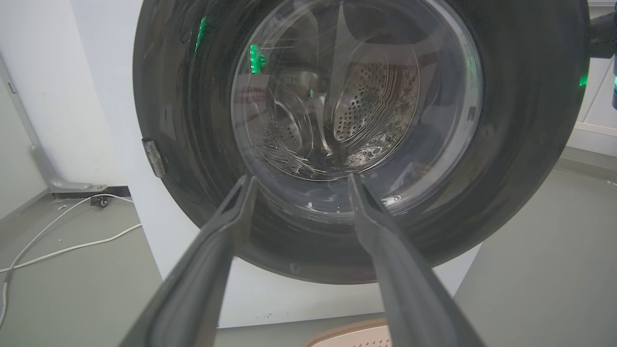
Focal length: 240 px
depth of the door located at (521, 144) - 30.2 cm
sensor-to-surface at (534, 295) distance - 59.2 cm
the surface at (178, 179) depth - 29.7 cm
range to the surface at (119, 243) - 75.2 cm
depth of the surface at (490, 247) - 74.7 cm
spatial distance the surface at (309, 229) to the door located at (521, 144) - 31.6 cm
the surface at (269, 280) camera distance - 44.0 cm
